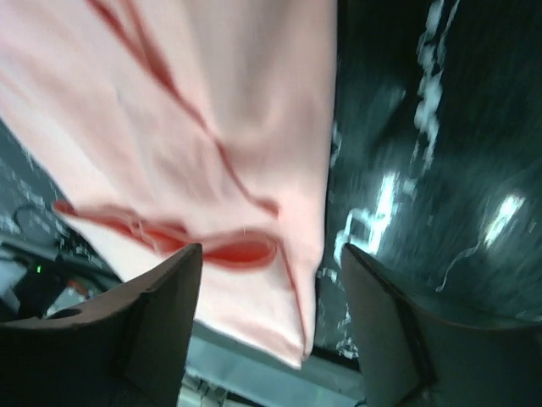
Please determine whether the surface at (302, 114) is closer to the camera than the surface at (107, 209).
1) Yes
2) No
1
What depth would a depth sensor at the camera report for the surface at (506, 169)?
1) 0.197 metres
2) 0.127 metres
2
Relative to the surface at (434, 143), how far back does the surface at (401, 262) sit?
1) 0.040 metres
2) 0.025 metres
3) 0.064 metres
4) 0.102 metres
3
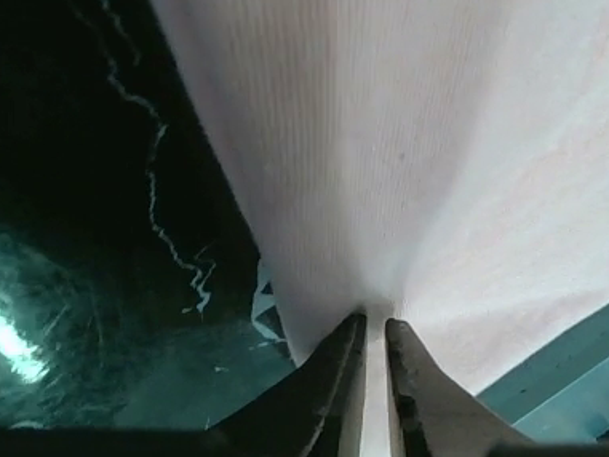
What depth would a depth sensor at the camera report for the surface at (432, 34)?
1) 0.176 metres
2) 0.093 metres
2
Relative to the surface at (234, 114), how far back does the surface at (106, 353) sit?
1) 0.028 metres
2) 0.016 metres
1
